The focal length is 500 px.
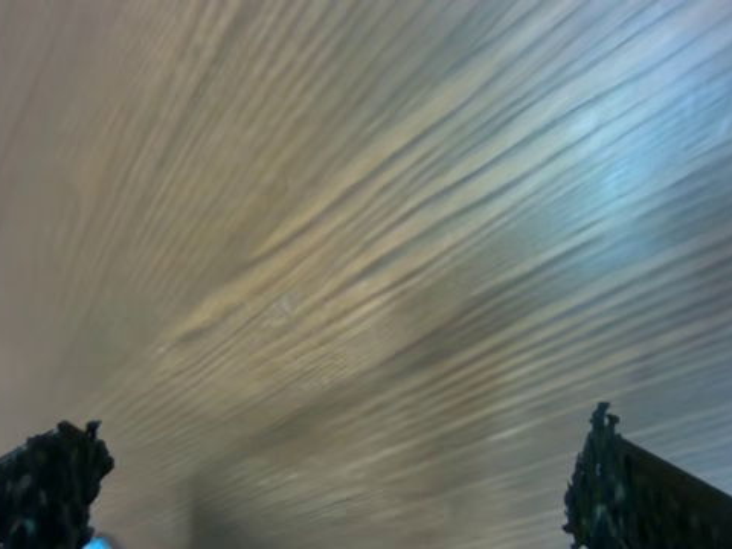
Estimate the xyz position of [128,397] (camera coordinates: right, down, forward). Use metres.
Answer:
(-0.147, 0.076, 0.300)

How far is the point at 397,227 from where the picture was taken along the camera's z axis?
0.190m

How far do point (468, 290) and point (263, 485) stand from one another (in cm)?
15.0

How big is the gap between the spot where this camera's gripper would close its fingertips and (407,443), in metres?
0.112

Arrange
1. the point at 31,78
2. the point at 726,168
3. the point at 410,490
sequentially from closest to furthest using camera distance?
the point at 726,168 → the point at 410,490 → the point at 31,78

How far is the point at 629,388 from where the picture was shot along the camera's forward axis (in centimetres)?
15.6

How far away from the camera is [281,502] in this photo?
24.1cm

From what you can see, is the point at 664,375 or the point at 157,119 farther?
the point at 157,119

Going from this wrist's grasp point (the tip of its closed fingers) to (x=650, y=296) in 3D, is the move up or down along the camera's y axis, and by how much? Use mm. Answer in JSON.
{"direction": "up", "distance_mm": 28}

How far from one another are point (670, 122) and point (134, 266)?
263 mm

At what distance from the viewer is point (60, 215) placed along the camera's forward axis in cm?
31.8

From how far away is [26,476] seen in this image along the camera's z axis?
7.2cm

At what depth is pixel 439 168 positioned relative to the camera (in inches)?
7.04

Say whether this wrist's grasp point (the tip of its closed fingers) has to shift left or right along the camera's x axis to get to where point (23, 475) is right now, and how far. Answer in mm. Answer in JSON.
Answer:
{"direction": "left", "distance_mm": 46}

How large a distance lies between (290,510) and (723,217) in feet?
0.695

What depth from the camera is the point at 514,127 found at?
0.164m

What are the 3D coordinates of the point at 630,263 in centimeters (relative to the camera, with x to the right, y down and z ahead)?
(7.9, -0.3, 15.2)

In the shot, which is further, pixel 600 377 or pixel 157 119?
pixel 157 119

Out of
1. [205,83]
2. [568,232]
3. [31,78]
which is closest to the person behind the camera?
[568,232]

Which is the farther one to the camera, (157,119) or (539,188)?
(157,119)

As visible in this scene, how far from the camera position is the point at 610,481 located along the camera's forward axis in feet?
0.286

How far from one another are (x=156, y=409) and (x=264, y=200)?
0.152m

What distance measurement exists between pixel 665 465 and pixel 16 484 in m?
0.097

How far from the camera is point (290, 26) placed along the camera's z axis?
0.670 feet

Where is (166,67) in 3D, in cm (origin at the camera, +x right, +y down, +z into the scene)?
(-10.2, -10.6, 24.7)

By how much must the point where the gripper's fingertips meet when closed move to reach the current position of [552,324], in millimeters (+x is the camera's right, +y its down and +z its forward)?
(66, -18, 71)

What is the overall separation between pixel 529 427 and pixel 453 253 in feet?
0.216
